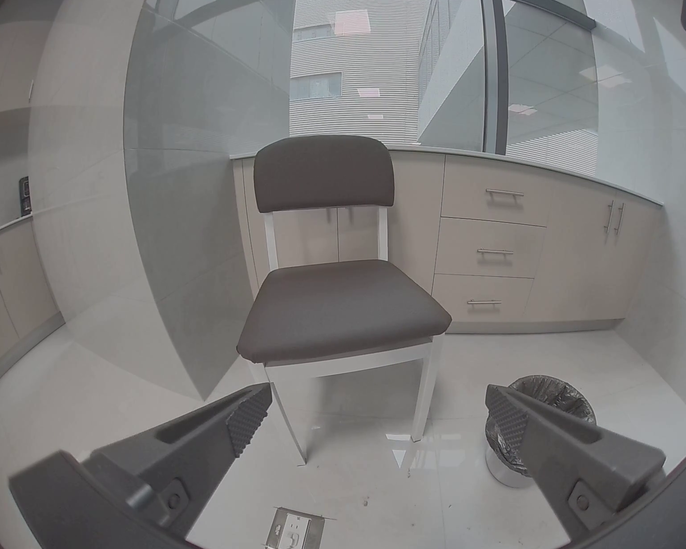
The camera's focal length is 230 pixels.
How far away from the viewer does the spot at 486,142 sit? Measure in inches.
40.8 in or so.
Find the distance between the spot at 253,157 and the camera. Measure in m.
That's 0.799 m.
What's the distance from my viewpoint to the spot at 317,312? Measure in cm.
Its depth is about 41.0 cm.
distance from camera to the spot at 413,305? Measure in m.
The camera is 0.410 m from the spot at 413,305.
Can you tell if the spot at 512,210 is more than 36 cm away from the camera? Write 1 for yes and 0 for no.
1
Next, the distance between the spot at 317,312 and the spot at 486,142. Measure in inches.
~52.6 in
